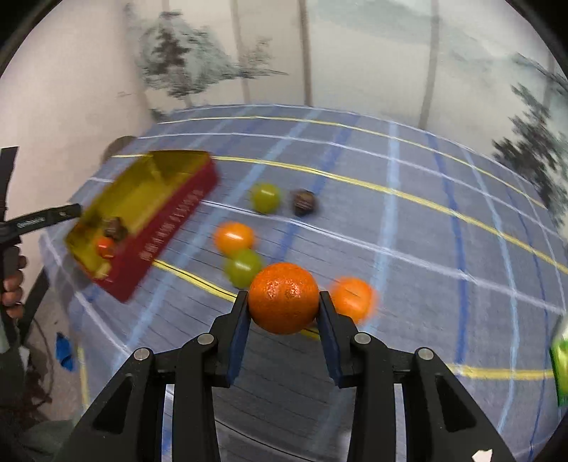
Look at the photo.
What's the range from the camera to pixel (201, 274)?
About 21.7 cm.
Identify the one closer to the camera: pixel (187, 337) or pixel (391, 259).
Pixel (187, 337) sits closer.
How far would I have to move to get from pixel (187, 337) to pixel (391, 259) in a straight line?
It's about 21.7 cm.
